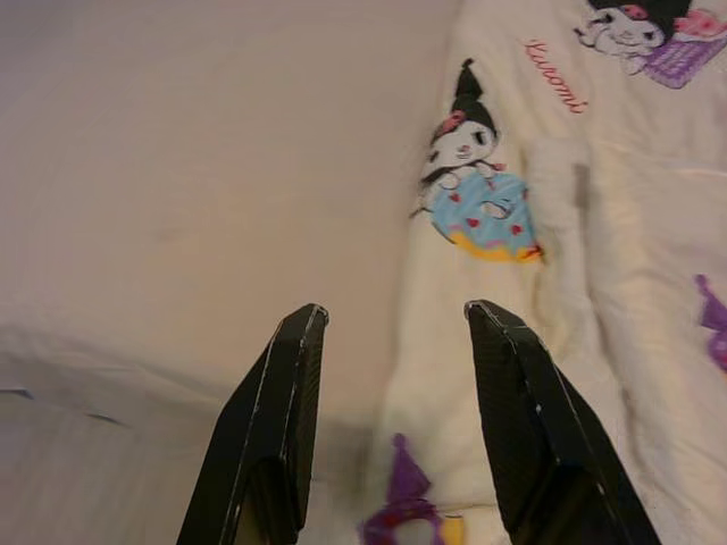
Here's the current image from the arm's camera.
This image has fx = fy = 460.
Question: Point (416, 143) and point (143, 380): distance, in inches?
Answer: Estimated: 15.8 inches.

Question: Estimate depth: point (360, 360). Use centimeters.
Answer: 42.6 centimeters or so.

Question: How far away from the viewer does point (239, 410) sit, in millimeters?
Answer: Around 74 millimeters.

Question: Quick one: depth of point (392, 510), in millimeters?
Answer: Close to 362 millimeters.

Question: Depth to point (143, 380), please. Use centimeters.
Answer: Looks like 44.1 centimeters.

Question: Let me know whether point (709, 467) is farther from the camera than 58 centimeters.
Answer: No

